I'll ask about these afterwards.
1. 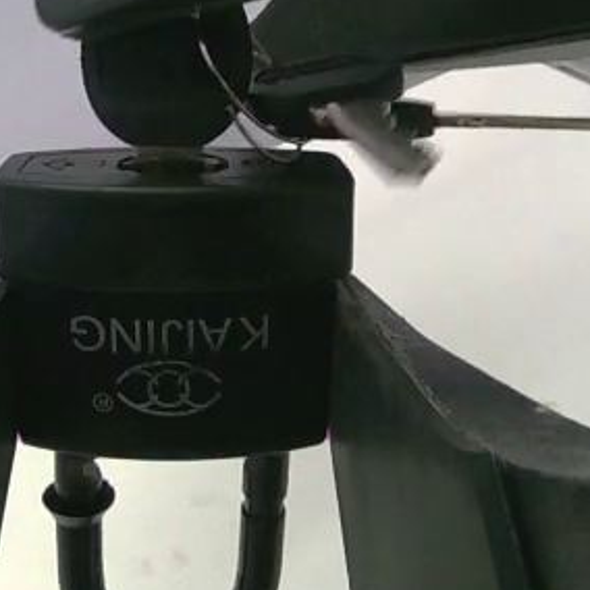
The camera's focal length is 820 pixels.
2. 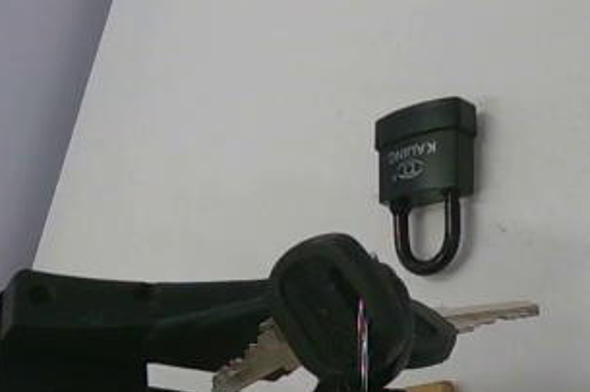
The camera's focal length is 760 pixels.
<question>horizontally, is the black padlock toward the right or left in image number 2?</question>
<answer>right</answer>
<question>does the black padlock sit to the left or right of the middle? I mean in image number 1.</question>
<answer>left</answer>
